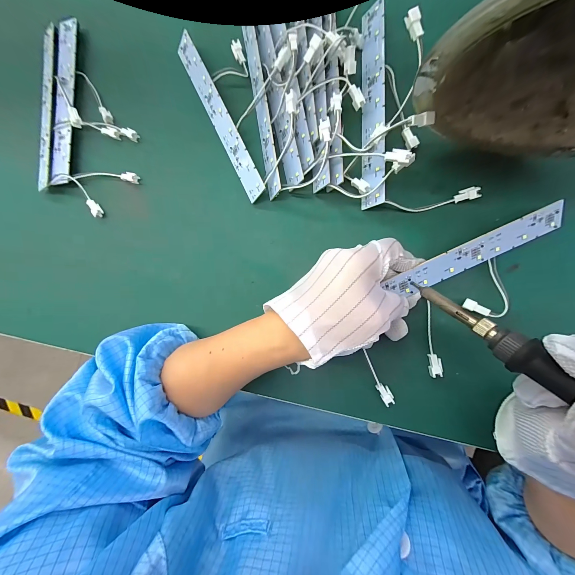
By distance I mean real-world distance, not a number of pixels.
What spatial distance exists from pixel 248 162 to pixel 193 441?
24.9 centimetres

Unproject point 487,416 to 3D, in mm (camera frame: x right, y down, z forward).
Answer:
(157, 101, 195)

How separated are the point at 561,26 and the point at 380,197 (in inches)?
5.85

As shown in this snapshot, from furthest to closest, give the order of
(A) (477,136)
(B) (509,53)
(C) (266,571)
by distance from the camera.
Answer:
(A) (477,136) → (B) (509,53) → (C) (266,571)

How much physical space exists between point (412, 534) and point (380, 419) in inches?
2.94

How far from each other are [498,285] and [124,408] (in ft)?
1.017

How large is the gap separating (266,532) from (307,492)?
44 millimetres

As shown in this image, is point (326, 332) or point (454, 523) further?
point (454, 523)

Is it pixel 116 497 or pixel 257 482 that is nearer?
pixel 116 497

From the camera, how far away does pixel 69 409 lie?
0.622 ft

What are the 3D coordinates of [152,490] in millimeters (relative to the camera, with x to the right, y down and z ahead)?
(-99, 149, 182)

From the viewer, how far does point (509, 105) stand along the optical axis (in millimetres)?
197

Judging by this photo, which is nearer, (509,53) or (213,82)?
(509,53)

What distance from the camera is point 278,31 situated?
0.801 ft

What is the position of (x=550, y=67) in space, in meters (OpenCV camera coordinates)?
(0.191, -0.159, 0.180)

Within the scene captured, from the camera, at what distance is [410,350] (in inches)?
8.93

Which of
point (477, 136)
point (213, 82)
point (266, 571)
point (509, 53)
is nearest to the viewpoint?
point (266, 571)

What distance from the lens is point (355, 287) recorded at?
0.543ft

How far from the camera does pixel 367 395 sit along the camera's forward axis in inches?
8.89

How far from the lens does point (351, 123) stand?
0.246 metres

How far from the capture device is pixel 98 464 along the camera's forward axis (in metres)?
0.182

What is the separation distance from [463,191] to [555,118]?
7.4cm

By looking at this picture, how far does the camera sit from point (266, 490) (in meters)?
0.208
